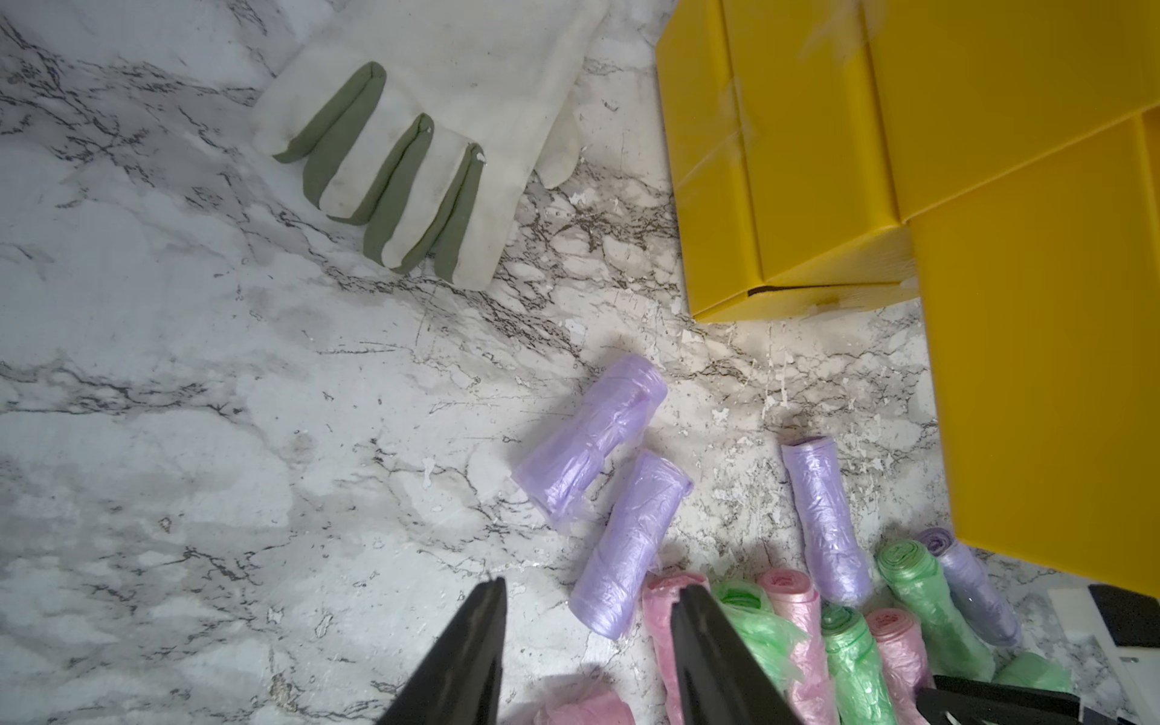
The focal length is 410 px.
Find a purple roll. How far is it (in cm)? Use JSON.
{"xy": [606, 590], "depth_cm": 22.5}
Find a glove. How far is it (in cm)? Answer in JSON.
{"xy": [417, 101], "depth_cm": 24.5}
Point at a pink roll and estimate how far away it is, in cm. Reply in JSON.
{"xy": [795, 600], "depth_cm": 26.2}
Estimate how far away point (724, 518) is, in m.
0.289
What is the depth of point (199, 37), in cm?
22.0
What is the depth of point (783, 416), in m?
0.315
